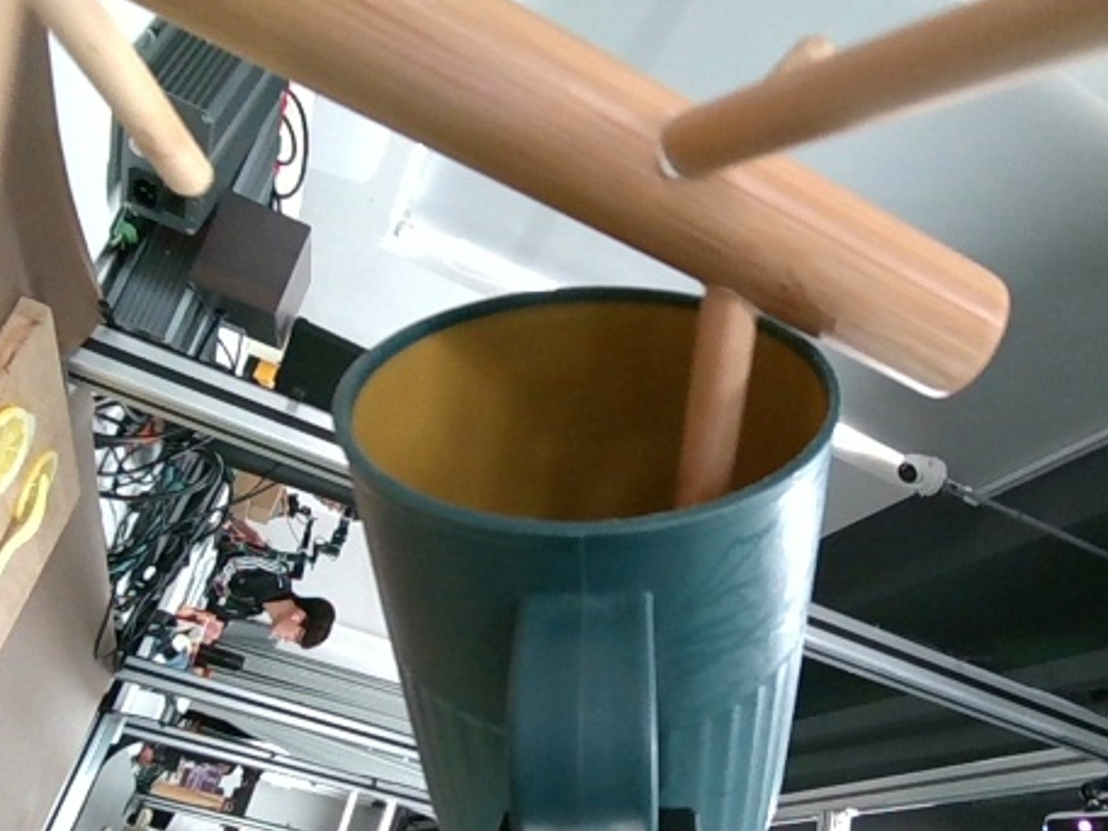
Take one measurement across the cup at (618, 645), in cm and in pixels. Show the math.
Real size: about 6.7 cm
Opposite edges: (408, 699), (808, 598)
Apparent size = sqrt((808 - 408)^2 + (699 - 598)^2) = 413 px
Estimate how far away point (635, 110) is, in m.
0.138
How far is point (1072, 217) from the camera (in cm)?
267.7
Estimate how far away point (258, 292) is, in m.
0.756
